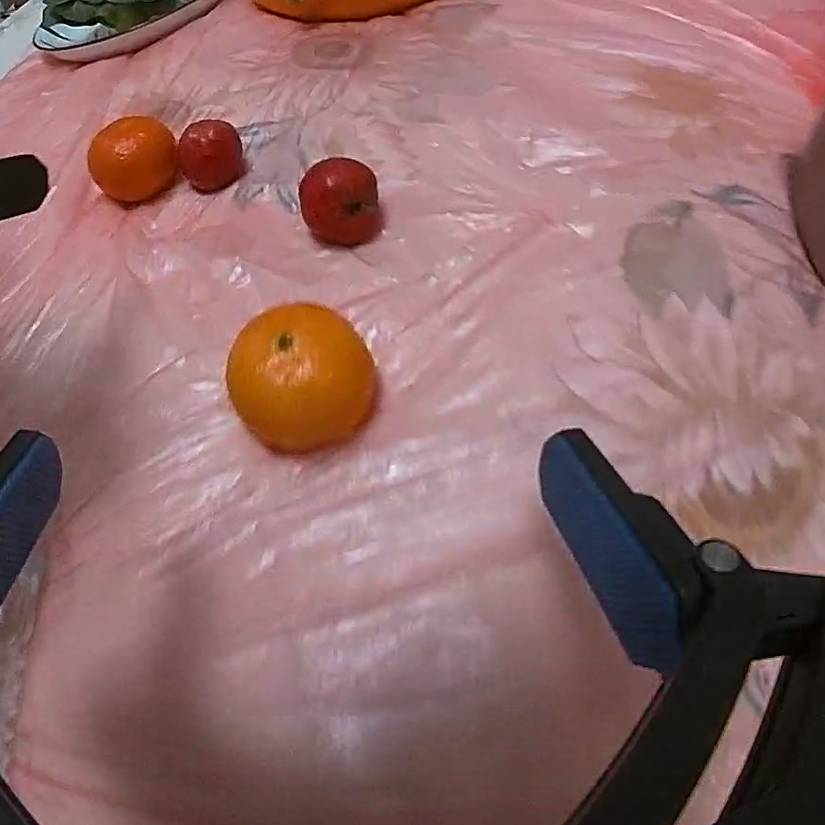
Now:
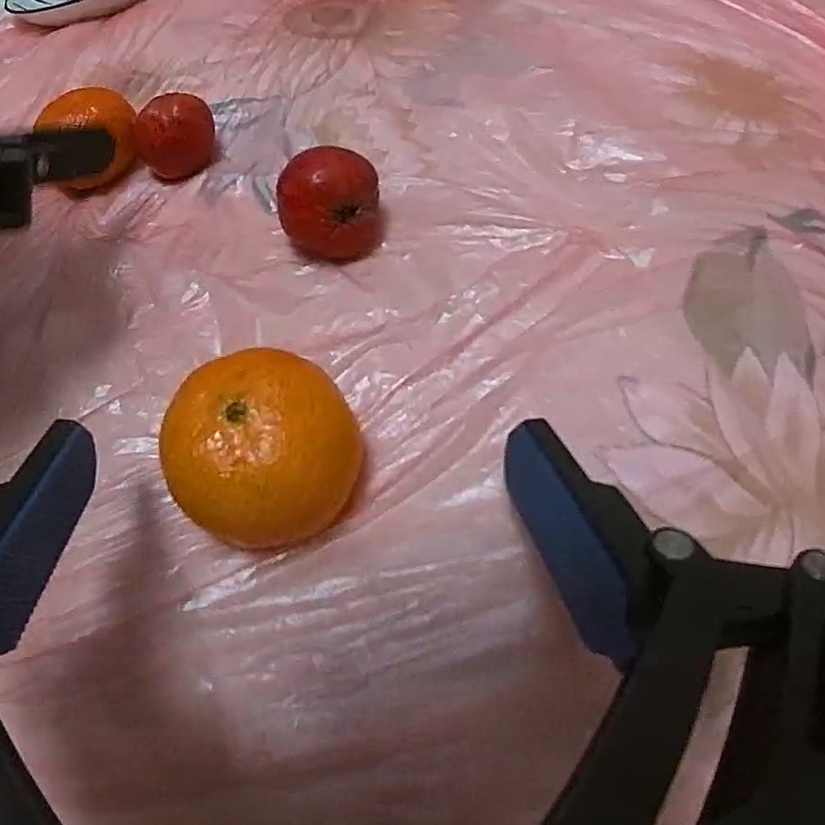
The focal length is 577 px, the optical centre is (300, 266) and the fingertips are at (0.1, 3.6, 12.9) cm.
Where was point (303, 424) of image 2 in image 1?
[334, 349]
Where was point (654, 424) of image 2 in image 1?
[594, 348]
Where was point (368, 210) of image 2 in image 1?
[370, 205]
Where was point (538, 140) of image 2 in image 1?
[503, 145]
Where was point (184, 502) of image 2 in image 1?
[248, 413]
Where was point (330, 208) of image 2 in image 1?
[341, 204]
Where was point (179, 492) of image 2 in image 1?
[245, 404]
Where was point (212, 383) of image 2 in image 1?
[265, 327]
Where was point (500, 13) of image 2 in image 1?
[473, 40]
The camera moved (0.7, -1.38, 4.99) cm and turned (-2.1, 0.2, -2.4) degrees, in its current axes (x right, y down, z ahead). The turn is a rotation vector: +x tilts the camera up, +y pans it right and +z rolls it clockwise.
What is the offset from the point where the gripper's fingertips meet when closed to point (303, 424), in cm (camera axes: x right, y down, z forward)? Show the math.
Match in image 1: (334, 349)
Lens distortion: small
Corrected for the turn = (334, 349) rotated by (2.1, -0.2, 2.4) degrees = (329, 329)
Disparity in y = 329 − 424 = -95 px
Pixels from centre = 329 − 266 = 63 px
Depth = (focal length × move down − pixels from centre × move ahead) ÷ disparity = (577 × (-1.38) − 63 × 4.99) ÷ (-95) = (-796.26 − 314.37) ÷ (-95) = -1110.63 ÷ (-95) = 11.7 cm
Right of the camera = (x − centre x) × depth ÷ focal length = (303 − 300) × 11.7 ÷ 577 = 0.1 cm
Down from the camera = (y − centre y) × depth ÷ focal length = (424 − 266) × 11.7 ÷ 577 = 3.2 cm
From the fingertips = (right, down, depth) − fingertips = (0.1, 3.2, 11.7) − (0.1, 3.6, 12.9) = (0.0, -0.4, -1.2) cm
Between the fingers? yes
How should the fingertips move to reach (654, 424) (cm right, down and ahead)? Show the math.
Match in image 1: (594, 348)
Lens distortion: too large to triangulate
Depth ≈ 11.5 cm
Right of the camera ≈ 8.4 cm
Down from the camera ≈ 3.8 cm
From the fingertips = (right, down, depth) − fingertips = (8.4, 3.8, 11.5) − (0.1, 3.6, 12.9) = (8.3, 0.2, -1.4) cm
Between the fingers? no
